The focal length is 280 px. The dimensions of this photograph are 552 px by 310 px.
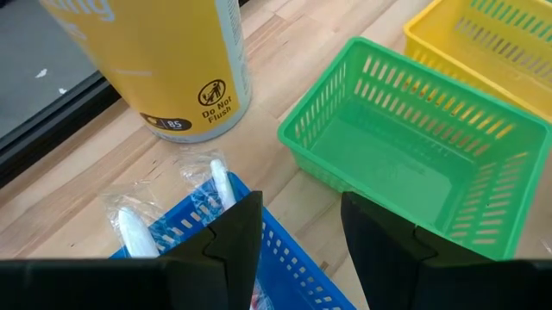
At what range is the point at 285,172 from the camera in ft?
0.768

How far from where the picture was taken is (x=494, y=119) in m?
0.200

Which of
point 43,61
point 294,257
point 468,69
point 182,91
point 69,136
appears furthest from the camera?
point 43,61

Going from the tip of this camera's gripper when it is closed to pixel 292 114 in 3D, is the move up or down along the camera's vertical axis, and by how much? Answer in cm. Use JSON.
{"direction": "up", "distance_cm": 4.9}

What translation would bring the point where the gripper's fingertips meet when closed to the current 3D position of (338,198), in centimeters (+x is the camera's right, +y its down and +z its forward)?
(3.8, 1.4, 11.5)

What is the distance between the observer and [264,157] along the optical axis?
0.241m

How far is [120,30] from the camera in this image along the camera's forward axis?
13.2cm

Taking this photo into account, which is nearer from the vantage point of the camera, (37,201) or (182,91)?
(182,91)

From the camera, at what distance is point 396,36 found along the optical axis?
0.972 ft

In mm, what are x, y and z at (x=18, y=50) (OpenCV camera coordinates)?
(-274, -113, 292)

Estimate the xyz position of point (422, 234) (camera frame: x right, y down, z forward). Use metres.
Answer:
(0.036, 0.019, 0.069)

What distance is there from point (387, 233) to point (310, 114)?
0.484ft

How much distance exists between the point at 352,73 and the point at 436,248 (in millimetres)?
199

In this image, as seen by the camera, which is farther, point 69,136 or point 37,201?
point 69,136

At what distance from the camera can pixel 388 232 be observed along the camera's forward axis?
70 mm

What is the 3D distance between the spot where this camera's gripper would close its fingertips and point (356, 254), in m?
0.027

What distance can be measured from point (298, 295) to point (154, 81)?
16.5 cm

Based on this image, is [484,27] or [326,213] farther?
[484,27]

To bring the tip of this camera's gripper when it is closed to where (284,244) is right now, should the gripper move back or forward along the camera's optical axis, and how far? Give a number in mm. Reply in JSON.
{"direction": "forward", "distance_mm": 51}

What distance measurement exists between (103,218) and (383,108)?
252 mm

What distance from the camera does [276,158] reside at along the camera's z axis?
0.240 metres

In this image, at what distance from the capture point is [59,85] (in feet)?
0.876

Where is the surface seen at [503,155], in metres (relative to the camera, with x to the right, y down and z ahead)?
(0.168, -0.001, 0.206)

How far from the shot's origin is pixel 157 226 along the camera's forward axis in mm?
161

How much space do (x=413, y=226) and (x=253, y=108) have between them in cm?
20.7

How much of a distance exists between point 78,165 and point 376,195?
0.245 m

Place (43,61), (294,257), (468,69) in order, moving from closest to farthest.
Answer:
(294,257)
(468,69)
(43,61)
